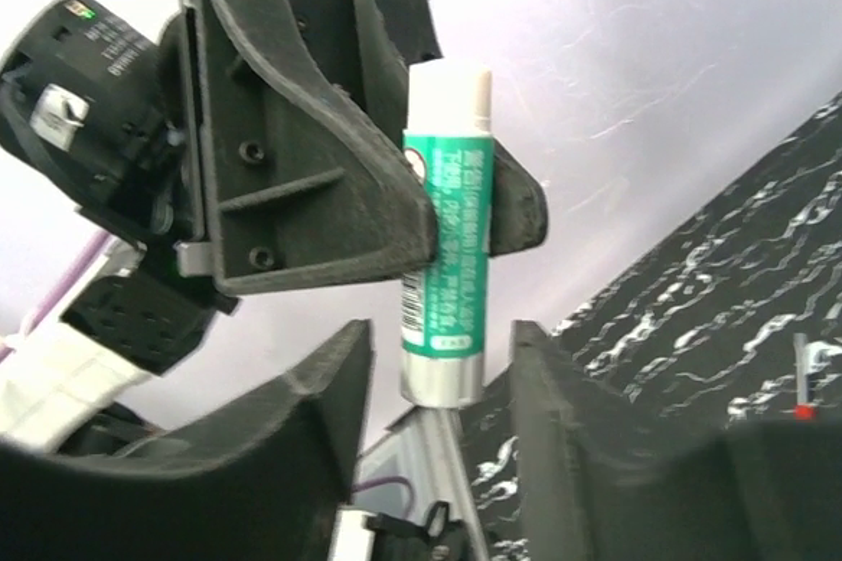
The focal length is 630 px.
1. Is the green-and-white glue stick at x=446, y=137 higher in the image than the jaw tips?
Yep.
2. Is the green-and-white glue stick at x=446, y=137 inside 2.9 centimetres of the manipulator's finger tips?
Nope.
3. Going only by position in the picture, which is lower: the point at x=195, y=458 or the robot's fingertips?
The point at x=195, y=458.
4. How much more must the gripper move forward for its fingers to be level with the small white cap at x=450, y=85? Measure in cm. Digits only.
2.6
